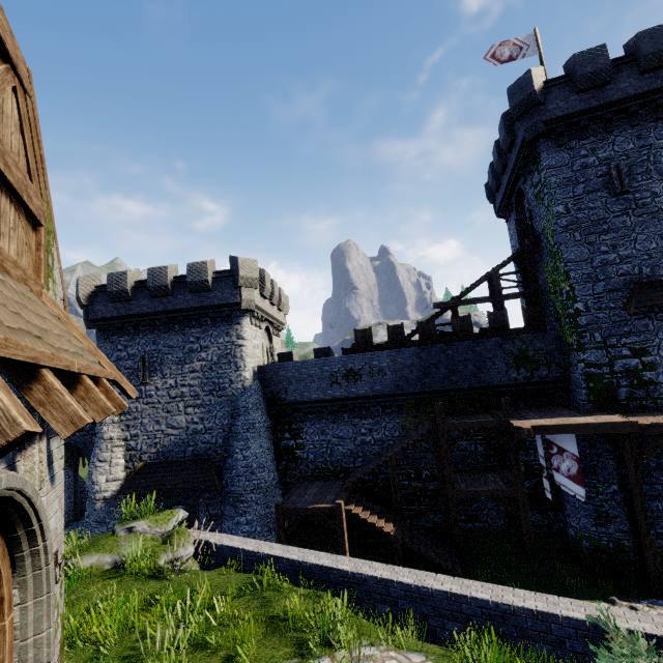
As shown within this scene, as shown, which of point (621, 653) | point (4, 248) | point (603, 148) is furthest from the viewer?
point (603, 148)

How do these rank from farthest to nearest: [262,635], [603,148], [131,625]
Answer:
1. [603,148]
2. [131,625]
3. [262,635]

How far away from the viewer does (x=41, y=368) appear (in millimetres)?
2447

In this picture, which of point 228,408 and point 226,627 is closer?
point 226,627

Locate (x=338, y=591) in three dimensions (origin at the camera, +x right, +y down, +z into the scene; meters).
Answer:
(0.16, 6.13, 7.84)

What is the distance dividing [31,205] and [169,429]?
723 inches

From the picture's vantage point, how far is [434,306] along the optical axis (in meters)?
20.5

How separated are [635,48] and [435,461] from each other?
22048mm

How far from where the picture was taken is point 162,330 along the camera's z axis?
20.9m

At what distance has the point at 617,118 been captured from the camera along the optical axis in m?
16.0

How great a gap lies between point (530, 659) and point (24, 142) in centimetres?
1099

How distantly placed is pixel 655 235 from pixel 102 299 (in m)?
29.9

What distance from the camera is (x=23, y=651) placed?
3.76 metres

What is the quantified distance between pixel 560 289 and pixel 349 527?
16.1m

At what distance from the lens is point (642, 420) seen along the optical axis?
512 inches

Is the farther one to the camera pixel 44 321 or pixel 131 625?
pixel 131 625

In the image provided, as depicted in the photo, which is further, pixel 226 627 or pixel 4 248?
pixel 226 627

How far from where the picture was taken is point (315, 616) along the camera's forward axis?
5.81 meters

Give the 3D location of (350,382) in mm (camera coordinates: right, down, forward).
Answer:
(1172, 3135, 20266)

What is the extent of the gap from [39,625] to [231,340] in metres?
17.1

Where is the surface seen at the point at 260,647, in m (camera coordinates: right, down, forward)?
(-1.22, 5.44, 5.70)

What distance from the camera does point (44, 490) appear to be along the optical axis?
15.0 feet

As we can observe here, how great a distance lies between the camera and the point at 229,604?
700 centimetres
